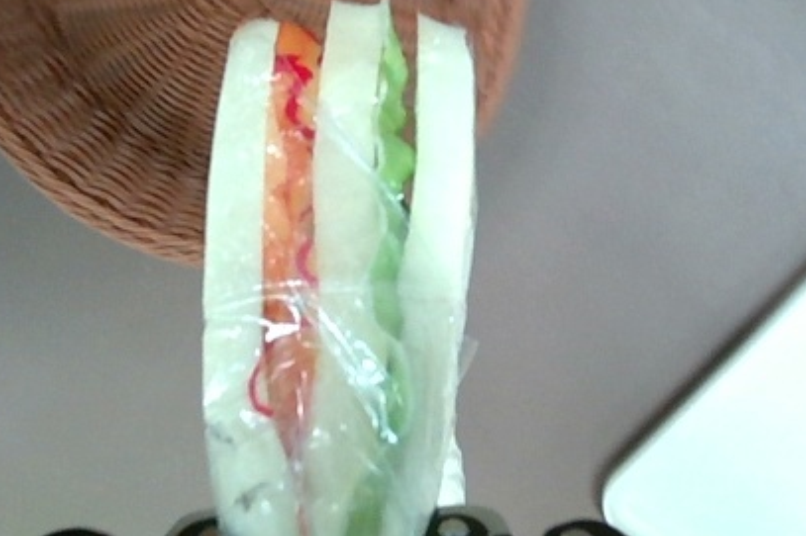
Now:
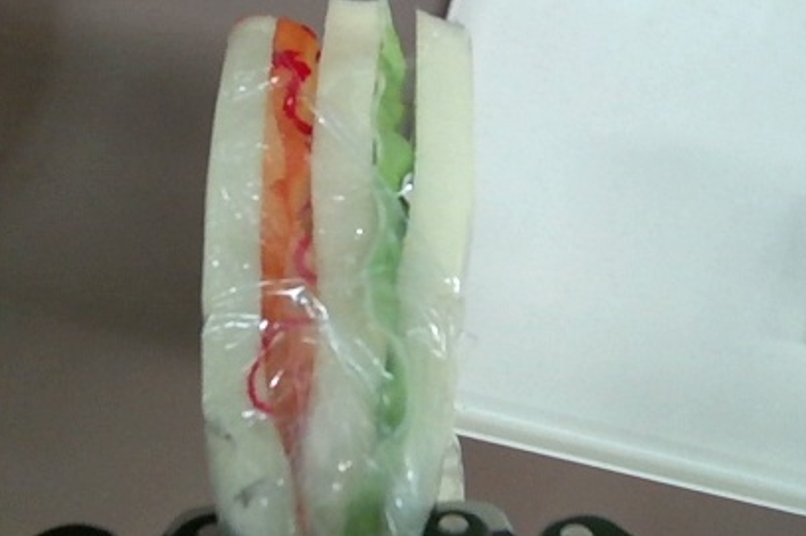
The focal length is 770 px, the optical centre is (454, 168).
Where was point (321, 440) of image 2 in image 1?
moved
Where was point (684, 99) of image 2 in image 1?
out of view
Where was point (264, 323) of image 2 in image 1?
moved
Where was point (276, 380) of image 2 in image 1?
moved
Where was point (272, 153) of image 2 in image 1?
moved
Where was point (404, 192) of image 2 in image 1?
moved
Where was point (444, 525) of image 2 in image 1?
on the gripper
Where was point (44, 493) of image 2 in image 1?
hidden
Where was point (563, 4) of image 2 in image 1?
out of view
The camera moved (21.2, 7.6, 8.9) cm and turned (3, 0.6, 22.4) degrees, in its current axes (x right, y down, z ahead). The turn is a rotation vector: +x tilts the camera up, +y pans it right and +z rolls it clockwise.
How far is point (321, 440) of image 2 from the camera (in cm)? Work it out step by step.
Match in image 1: it moved, so can't triangulate
Estimated depth ≈ 10.8 cm
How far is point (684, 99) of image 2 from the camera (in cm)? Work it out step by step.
Match in image 1: out of view, so can't triangulate
Estimated depth ≈ 36.7 cm
